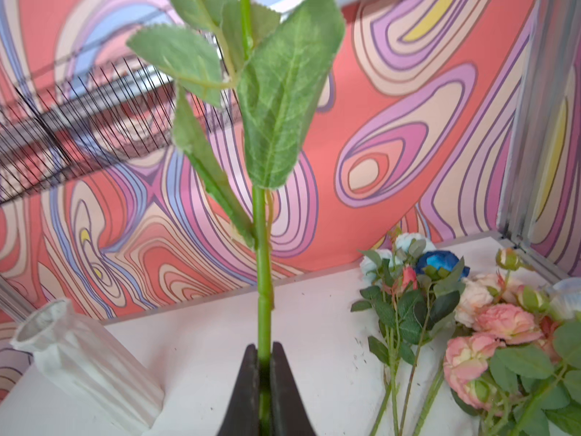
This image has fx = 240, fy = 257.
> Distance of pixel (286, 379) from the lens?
about 0.074 meters
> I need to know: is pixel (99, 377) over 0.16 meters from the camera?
yes
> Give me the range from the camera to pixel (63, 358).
about 0.276 meters
